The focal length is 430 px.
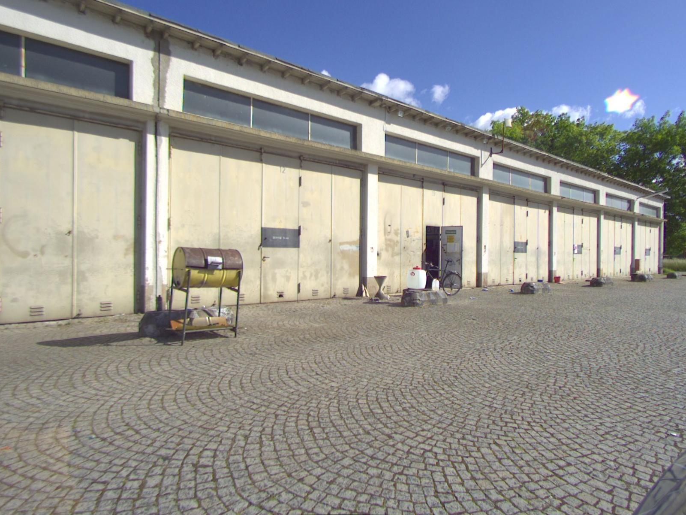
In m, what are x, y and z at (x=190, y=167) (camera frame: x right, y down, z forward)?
(-3.27, -1.85, 9.12)

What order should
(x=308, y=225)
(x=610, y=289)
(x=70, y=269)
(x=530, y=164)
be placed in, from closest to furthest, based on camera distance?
(x=70, y=269), (x=308, y=225), (x=610, y=289), (x=530, y=164)

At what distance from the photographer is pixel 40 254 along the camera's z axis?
748 cm

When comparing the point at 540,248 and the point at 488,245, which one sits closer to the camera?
the point at 488,245

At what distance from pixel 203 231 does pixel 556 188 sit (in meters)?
17.0

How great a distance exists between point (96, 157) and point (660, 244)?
36.1 m

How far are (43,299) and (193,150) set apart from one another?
12.9ft

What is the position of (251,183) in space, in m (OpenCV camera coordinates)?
(-2.16, -1.67, 10.07)

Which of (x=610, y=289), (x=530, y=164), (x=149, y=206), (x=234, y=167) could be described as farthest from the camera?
(x=530, y=164)

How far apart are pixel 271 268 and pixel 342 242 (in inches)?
91.8

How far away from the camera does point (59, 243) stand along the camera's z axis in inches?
301

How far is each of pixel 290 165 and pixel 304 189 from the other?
0.71 meters

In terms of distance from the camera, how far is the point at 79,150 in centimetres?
781

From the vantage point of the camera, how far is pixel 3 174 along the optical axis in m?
7.13

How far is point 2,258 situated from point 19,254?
0.80 feet

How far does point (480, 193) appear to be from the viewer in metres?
16.2

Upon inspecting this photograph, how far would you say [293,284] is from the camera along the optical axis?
35.7ft

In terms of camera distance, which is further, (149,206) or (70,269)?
(149,206)

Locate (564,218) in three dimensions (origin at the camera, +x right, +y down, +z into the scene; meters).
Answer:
(10.89, -1.84, 20.87)

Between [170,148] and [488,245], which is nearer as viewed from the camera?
[170,148]

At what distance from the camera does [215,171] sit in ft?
31.1

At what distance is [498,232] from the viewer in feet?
55.9

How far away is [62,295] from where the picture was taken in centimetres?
770
